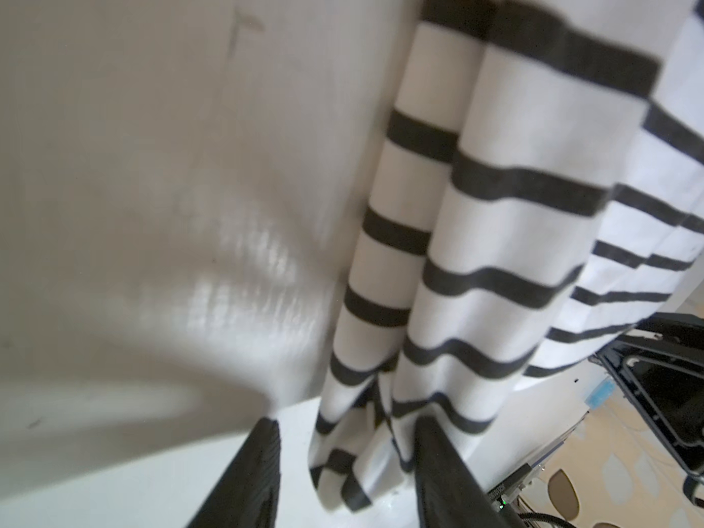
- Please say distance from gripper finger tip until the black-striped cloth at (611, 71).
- 9.6cm.
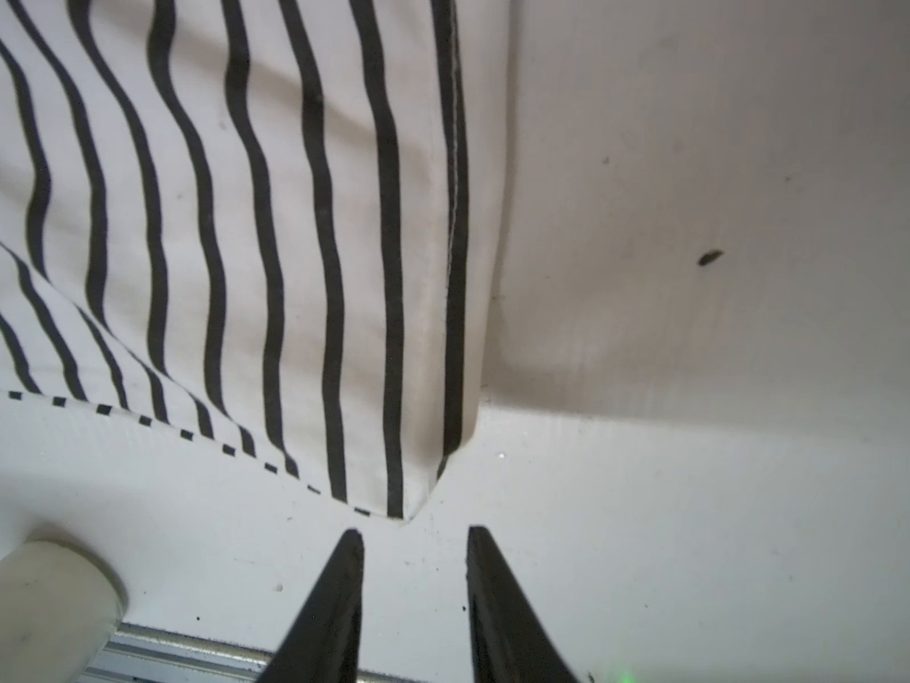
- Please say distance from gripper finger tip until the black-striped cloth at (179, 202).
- 10.9cm.
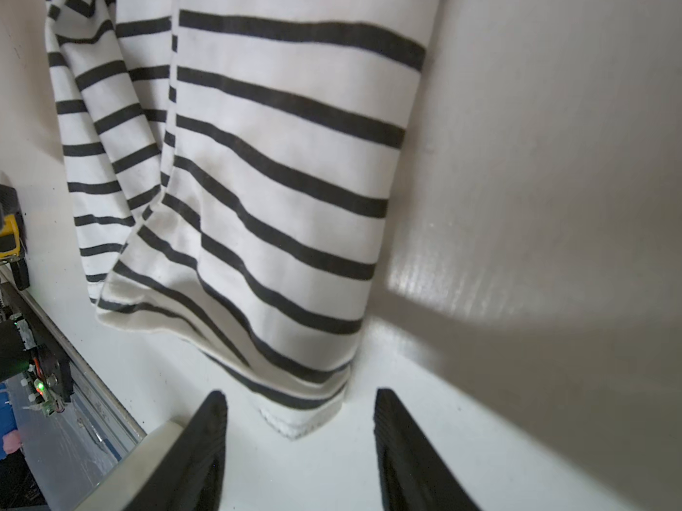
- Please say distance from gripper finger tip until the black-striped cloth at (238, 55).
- 10.1cm.
